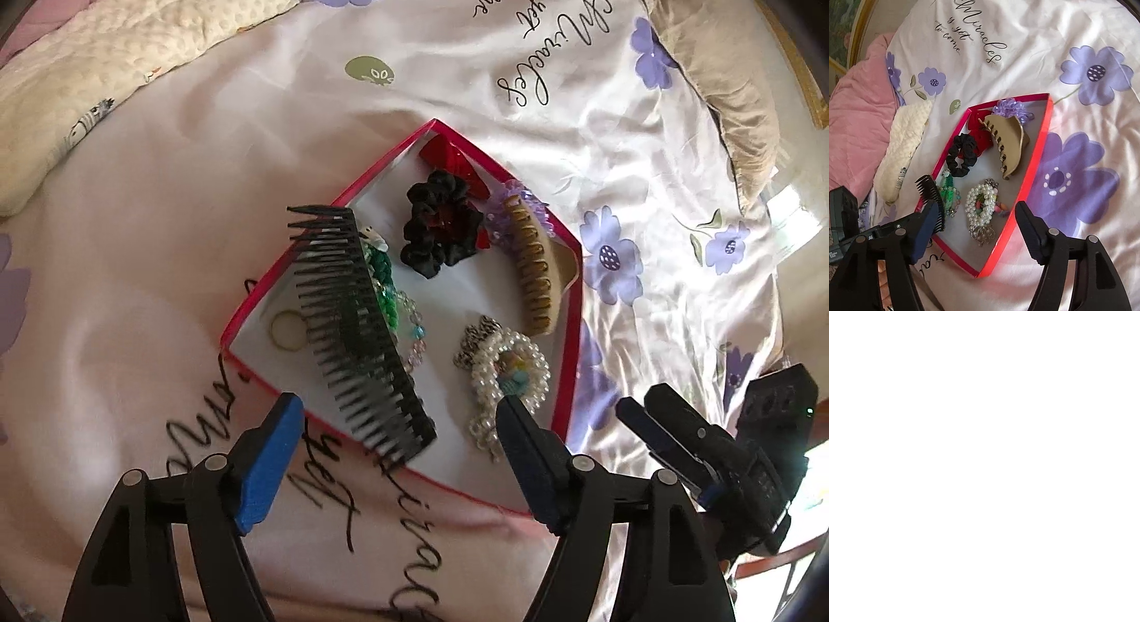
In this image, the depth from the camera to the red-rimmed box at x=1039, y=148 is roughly nineteen centimetres.
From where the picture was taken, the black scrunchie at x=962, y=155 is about twenty-nine centimetres away.
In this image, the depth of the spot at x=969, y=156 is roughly twenty-six centimetres.
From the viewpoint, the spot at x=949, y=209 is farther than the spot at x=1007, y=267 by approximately eleven centimetres.
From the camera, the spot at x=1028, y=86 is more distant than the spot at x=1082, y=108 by eight centimetres.
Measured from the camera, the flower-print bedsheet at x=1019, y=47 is thirty centimetres away.
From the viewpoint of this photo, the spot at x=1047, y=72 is twenty-six centimetres away.
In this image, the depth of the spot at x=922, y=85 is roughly fifty-six centimetres.
